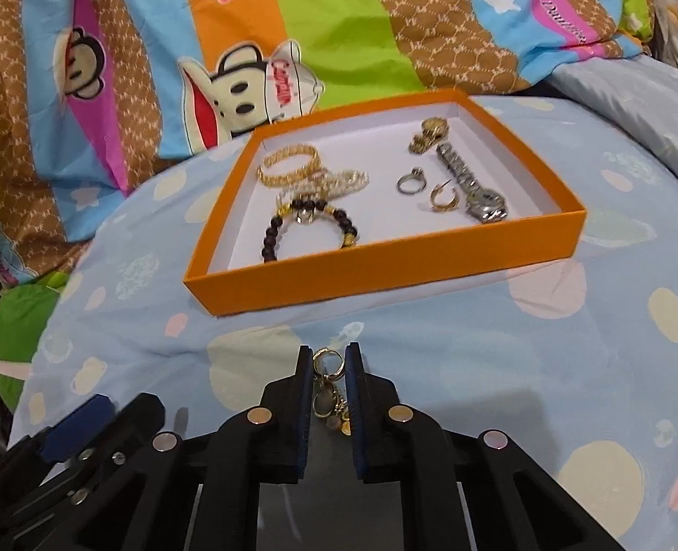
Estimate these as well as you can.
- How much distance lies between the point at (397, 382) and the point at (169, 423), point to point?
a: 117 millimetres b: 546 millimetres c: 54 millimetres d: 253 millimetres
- a
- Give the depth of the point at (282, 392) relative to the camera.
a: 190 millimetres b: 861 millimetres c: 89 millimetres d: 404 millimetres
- c
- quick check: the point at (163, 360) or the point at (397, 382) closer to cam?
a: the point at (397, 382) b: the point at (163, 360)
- a
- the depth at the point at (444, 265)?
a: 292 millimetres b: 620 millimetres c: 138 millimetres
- c
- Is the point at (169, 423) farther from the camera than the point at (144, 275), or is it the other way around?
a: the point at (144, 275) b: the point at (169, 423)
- a
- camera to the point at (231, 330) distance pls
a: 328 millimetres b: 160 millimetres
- b
